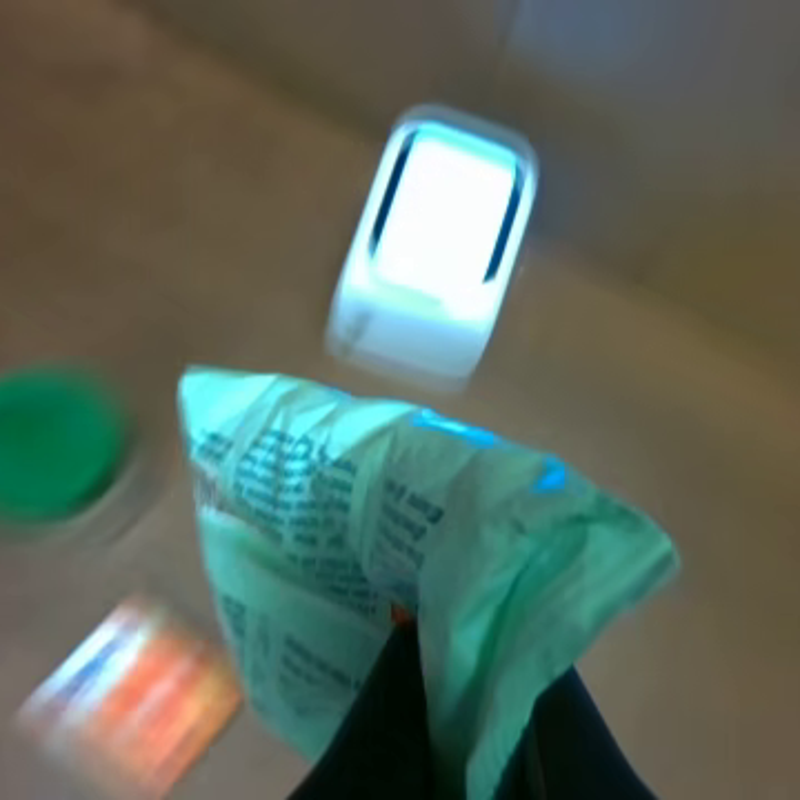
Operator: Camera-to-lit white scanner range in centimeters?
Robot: 40.1 cm
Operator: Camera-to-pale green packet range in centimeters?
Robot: 8.6 cm
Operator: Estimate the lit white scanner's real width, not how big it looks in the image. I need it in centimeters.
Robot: 9.0 cm
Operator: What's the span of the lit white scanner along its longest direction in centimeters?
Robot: 15.8 cm
